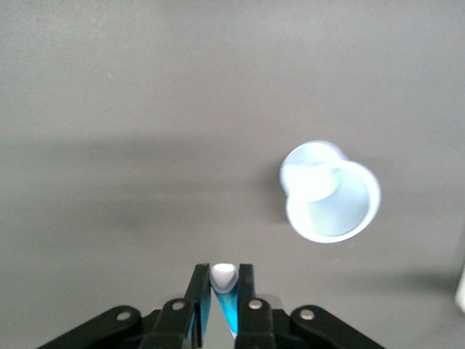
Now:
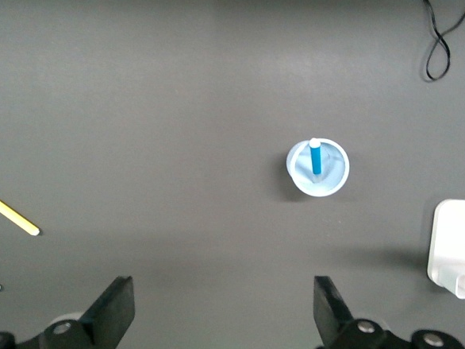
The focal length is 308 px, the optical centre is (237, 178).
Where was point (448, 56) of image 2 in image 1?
out of view
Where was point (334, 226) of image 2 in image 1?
[344, 250]
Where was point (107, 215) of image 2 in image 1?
[41, 249]
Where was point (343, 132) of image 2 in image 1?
[365, 128]
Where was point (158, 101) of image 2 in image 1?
[83, 92]
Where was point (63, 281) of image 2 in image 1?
[1, 325]
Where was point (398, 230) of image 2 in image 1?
[427, 251]
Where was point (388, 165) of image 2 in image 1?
[423, 172]
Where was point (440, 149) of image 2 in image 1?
out of view
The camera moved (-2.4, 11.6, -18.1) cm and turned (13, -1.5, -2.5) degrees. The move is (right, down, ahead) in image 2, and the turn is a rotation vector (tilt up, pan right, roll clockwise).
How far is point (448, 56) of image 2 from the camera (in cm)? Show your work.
In image 1: out of view, so can't triangulate
Estimated depth ≈ 54.1 cm
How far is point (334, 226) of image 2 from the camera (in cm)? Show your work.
In image 1: (344, 250)
Lens distortion: small
Corrected for the turn = (344, 250) rotated by (-13, 1.5, 2.5) degrees = (358, 336)
Disparity in y = 336 − 226 = 110 px
Pixels from centre = 336 − 178 = 158 px
Depth = (focal length × move down − pixels from centre × move ahead) / disparity = (308 × 11.6 − 158 × (-18.1)) / 110 = (3572.8 − (-2859.8)) / 110 = 6432.6 / 110 = 58.5 cm
